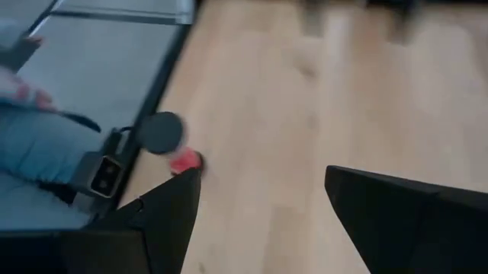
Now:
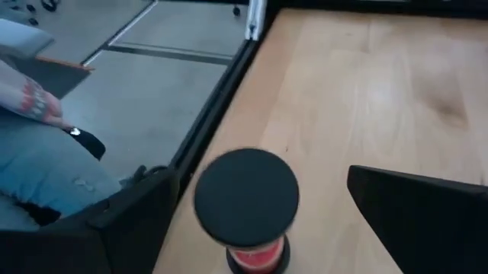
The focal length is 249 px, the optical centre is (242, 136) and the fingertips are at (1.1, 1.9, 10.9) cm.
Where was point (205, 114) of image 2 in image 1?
[157, 78]
